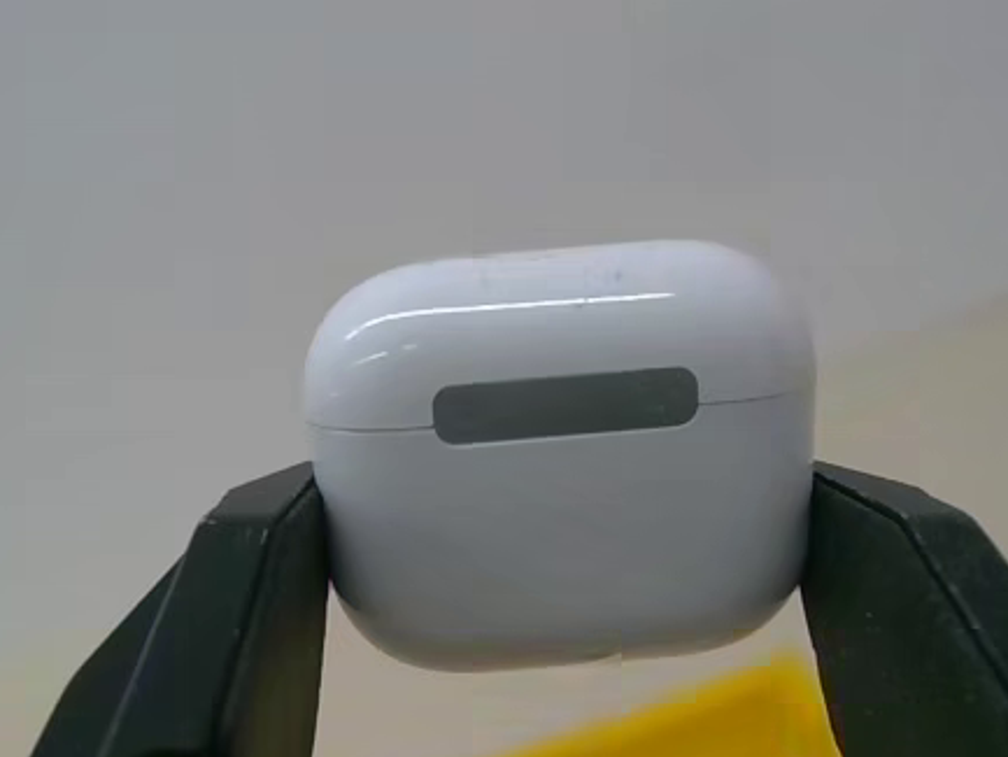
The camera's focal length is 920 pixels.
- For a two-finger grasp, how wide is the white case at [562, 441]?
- Edge to edge, the white case at [562, 441] spans 0.048 metres.
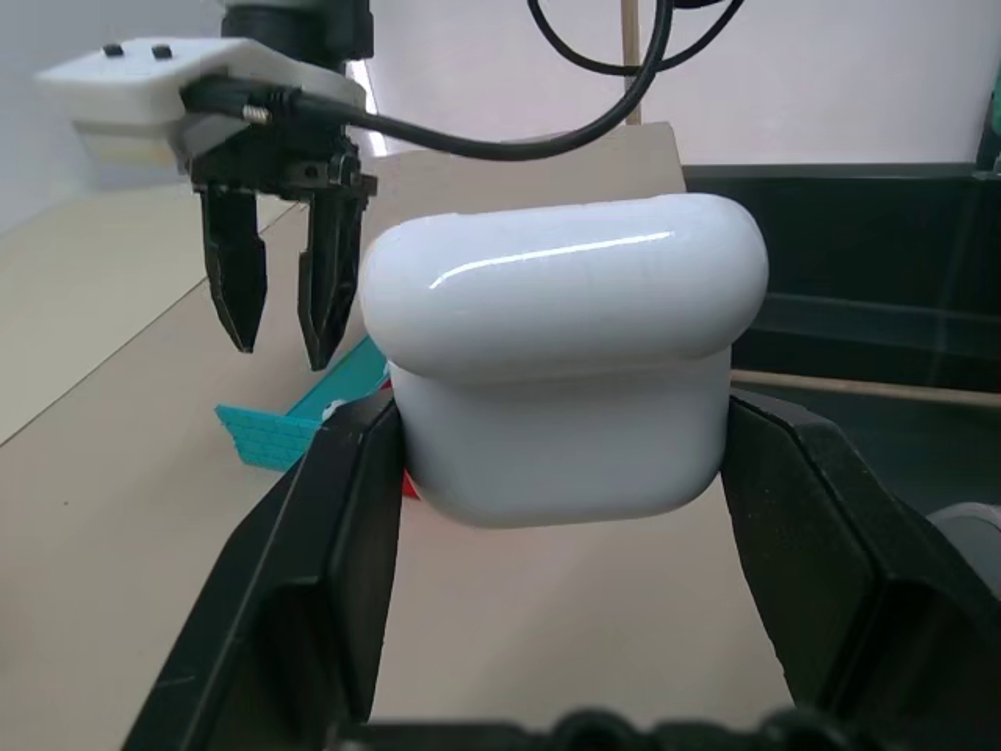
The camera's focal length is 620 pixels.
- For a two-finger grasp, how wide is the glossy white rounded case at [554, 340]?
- Edge to edge, the glossy white rounded case at [554, 340] spans 0.045 metres.
